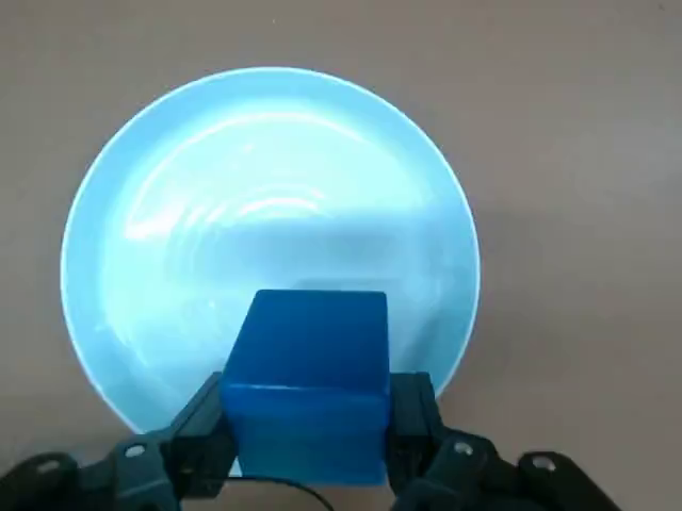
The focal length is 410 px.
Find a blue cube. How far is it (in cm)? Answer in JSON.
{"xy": [309, 384], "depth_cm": 11.0}
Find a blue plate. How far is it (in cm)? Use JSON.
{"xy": [268, 203], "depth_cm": 19.9}
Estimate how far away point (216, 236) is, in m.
0.20
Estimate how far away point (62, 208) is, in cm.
18.9
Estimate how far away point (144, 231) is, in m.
0.19
